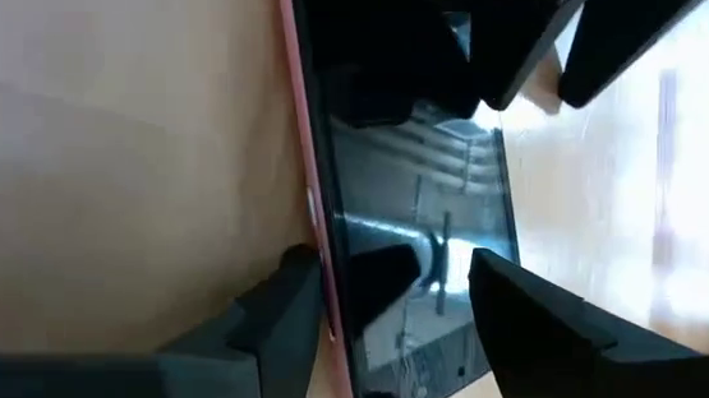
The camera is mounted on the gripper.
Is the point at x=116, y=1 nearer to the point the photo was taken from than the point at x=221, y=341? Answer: no
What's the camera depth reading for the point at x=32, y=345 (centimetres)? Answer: around 7.5 centimeters
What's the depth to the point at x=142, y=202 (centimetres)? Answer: around 8.5 centimeters
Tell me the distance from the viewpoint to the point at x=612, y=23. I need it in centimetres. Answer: around 14.6 centimeters
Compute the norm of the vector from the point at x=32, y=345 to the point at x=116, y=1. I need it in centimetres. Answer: around 6.7 centimeters
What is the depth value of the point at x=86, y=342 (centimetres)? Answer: around 7.9 centimeters
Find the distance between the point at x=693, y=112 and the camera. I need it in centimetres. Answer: around 25.8 centimeters
